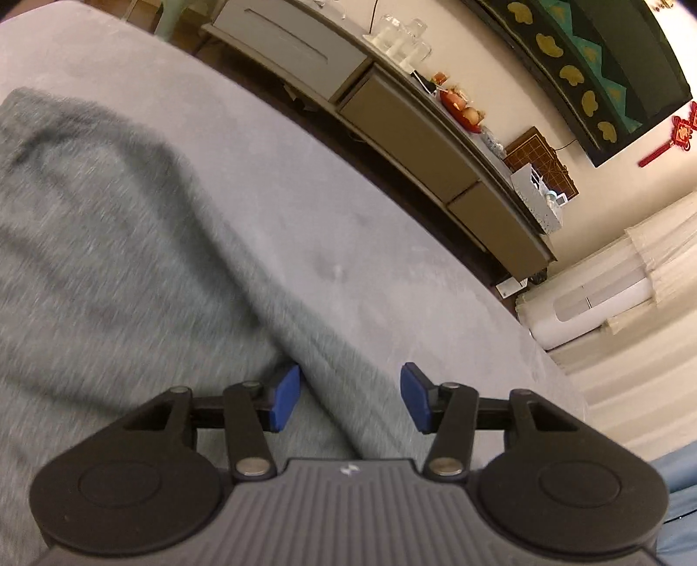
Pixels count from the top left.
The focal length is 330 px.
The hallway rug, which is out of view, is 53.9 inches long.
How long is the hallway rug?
53.9 inches
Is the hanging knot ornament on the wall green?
No, it's red
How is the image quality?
The scene is softly lit and a little grainy, but easy to make out.
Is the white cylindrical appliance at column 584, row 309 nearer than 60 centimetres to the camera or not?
No.
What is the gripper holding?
Nothing visible between its fingertips
